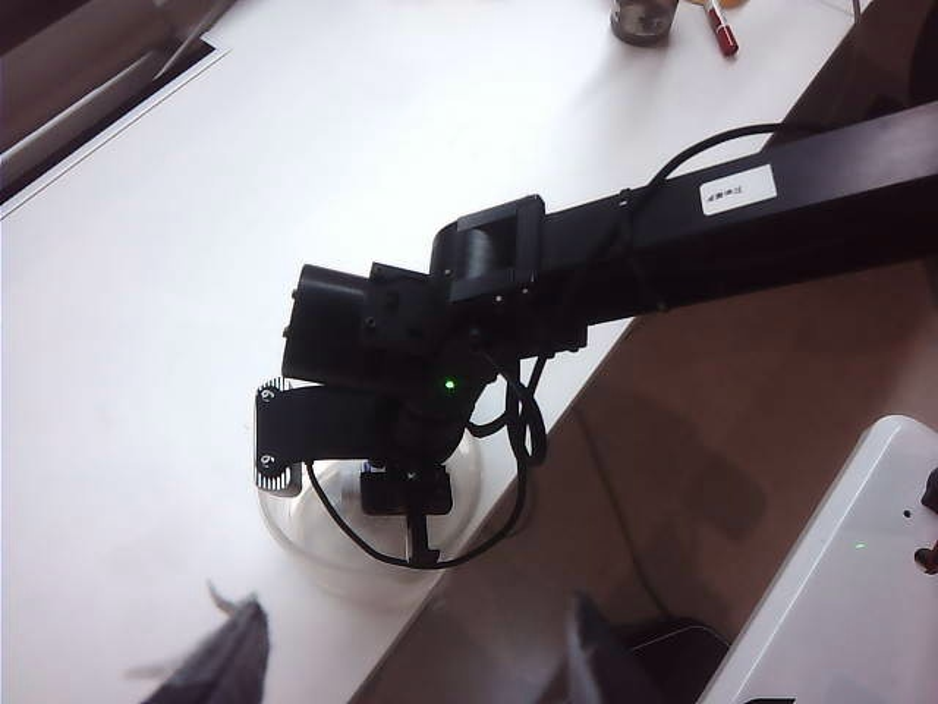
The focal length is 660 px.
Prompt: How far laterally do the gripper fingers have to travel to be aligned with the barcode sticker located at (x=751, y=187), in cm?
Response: About 10.9 centimetres to the right.

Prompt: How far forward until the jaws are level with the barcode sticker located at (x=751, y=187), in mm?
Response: The barcode sticker located at (x=751, y=187) is 186 millimetres ahead.

